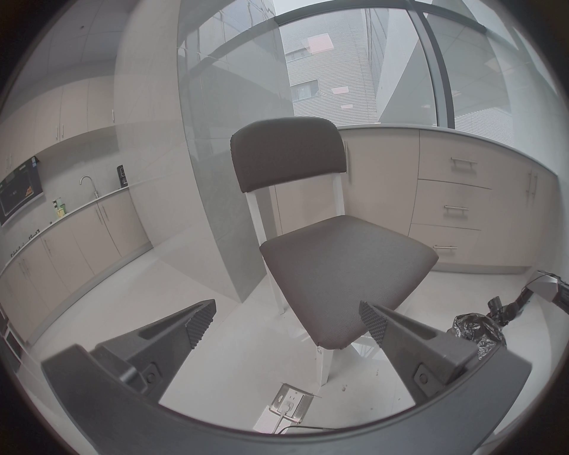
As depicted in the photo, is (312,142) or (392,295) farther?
(312,142)

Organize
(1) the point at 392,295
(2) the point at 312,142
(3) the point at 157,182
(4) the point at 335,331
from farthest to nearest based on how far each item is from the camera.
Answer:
(3) the point at 157,182
(2) the point at 312,142
(1) the point at 392,295
(4) the point at 335,331

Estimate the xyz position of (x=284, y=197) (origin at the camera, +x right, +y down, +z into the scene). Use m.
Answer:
(0.000, -0.181, 0.901)

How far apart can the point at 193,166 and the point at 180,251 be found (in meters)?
0.627

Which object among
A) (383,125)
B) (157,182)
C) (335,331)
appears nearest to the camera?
(335,331)

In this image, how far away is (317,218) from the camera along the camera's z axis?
874 millimetres

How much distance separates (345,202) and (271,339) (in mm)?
746

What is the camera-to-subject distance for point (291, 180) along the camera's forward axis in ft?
1.530

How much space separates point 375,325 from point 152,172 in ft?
3.189

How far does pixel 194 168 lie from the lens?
47.3 centimetres

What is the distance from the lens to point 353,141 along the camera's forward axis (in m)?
0.612

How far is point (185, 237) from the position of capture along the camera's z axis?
0.722 metres

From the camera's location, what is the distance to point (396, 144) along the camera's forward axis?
0.528m

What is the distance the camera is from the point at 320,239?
0.430 meters

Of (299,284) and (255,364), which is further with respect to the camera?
(255,364)

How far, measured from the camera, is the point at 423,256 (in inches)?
10.92

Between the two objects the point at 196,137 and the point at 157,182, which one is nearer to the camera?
the point at 196,137

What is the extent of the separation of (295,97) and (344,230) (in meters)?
1.266

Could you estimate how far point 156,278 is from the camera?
1.033 m

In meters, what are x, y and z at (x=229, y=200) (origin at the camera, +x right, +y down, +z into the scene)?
(-0.239, -0.122, 0.645)

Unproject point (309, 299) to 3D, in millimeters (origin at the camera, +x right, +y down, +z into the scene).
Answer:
(43, 124, 249)

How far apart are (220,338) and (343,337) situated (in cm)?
66.4

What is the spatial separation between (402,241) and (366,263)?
0.493 ft
